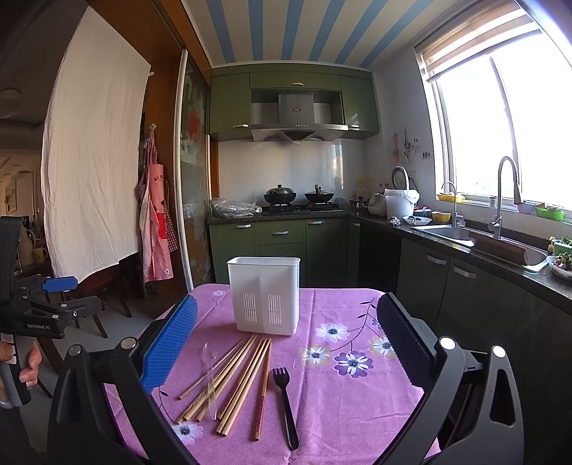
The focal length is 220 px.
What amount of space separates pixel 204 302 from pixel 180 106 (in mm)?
1276

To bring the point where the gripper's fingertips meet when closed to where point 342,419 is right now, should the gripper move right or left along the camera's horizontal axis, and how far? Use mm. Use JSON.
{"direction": "right", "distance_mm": 81}

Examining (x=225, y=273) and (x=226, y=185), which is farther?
(x=226, y=185)

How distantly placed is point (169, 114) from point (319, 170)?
1.704 metres

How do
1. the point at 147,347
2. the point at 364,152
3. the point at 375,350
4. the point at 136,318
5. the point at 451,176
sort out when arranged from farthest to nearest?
the point at 364,152 → the point at 136,318 → the point at 451,176 → the point at 375,350 → the point at 147,347

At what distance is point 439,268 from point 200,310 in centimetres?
93.5

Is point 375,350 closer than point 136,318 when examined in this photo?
Yes

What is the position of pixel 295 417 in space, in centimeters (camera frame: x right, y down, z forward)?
(1.6, 25.5, 23.2)

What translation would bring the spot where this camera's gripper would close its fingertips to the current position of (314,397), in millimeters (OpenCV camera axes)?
(46, 210, 140)

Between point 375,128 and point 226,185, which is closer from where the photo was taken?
point 375,128

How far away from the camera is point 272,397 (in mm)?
274

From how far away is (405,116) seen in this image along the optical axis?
5.207 feet

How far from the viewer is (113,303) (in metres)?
1.773

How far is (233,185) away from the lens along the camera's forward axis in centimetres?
236.5

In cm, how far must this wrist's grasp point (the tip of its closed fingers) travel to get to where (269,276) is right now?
28.9

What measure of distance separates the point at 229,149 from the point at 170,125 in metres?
1.110

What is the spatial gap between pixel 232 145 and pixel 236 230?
105.5 cm

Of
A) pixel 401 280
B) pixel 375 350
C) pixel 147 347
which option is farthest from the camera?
pixel 401 280

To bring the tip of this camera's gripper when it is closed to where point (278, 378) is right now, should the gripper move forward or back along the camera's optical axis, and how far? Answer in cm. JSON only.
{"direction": "forward", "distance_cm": 17.5}

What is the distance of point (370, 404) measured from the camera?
9.32 inches

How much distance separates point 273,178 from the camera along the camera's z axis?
2388mm

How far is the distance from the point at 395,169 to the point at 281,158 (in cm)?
124.9

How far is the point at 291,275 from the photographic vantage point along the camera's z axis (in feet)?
1.342

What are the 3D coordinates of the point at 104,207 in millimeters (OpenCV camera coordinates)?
(-952, -153, 873)

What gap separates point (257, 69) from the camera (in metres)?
1.765

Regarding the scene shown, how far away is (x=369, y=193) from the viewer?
2.348 m

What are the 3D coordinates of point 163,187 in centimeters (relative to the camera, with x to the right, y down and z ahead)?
(-79.9, -32.2, 128.5)
